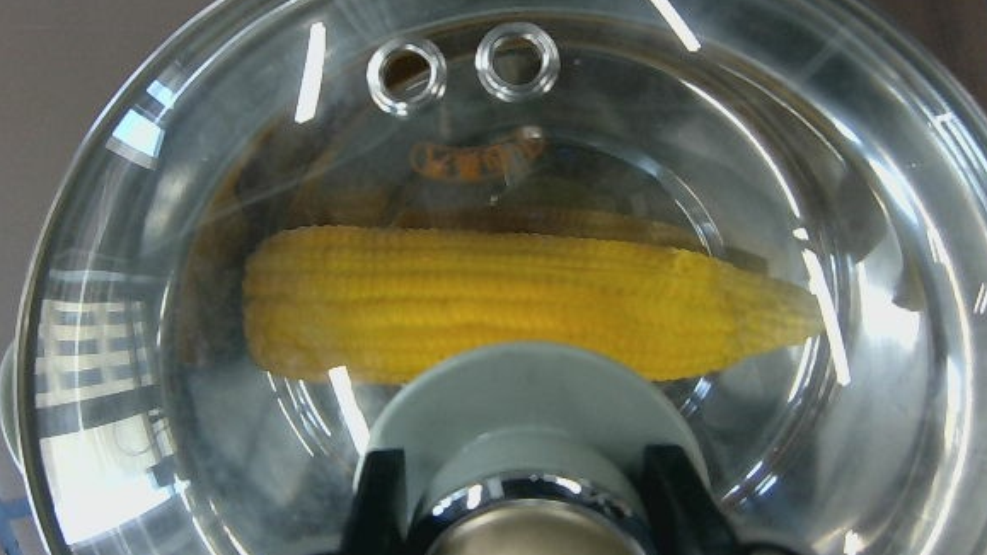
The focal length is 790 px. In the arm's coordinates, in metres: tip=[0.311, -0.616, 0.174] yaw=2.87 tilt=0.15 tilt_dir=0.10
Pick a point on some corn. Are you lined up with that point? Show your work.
Corn: at (382, 302)
Spot straight below the gripper: (523, 490)
Gap right in the picture ≈ -0.048 m
Gap up in the picture ≈ 0.017 m
Picture right, in the arm's axes = (cos(yaw), sin(yaw)) = (cos(2.87), sin(2.87)) = (-0.963, 0.268)
Picture up, in the arm's axes = (-sin(yaw), cos(yaw)) = (-0.268, -0.963)
Move = gap right × picture right + gap up × picture up = -0.048 × (-0.963, 0.268) + 0.017 × (-0.268, -0.963) = (0.042, -0.029) m
Target = tip + move = (0.311, -0.616) + (0.042, -0.029) = (0.353, -0.645) m
Distance to move = √(0.042² + (-0.029)²) = 0.051 m
Lined up (within 0.02 m)? 0.051 ≥ 0.02, so no
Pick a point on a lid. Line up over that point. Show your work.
Lid: at (556, 70)
Spot straight below the gripper: (523, 490)
Gap right in the picture ≈ 0.005 m
Gap up in the picture ≈ 0.084 m
Picture right, in the arm's axes = (cos(yaw), sin(yaw)) = (cos(2.87), sin(2.87)) = (-0.963, 0.268)
Picture up, in the arm's axes = (-sin(yaw), cos(yaw)) = (-0.268, -0.963)
Move = gap right × picture right + gap up × picture up = 0.005 × (-0.963, 0.268) + 0.084 × (-0.268, -0.963) = (-0.027, -0.080) m
Target = tip + move = (0.311, -0.616) + (-0.027, -0.080) = (0.284, -0.696) m
Distance to move = √((-0.027)² + (-0.080)²) = 0.084 m
Already lined up (within 0.02 m)? 0.084 ≥ 0.02, so no
